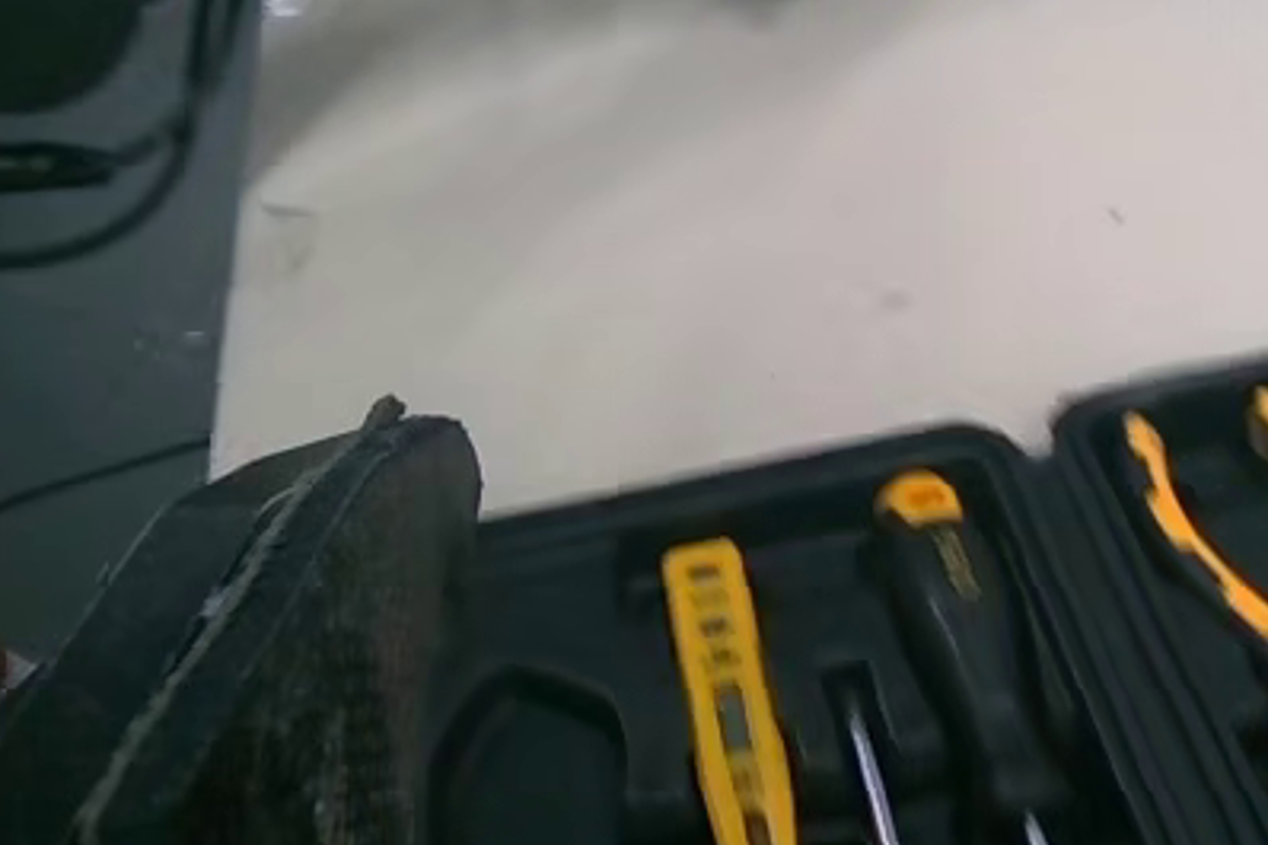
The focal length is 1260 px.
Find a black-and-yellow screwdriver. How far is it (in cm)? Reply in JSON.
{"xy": [740, 754], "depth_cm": 25.4}
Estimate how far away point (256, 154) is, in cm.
44.6
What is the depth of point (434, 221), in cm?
41.3
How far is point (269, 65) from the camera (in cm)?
48.7
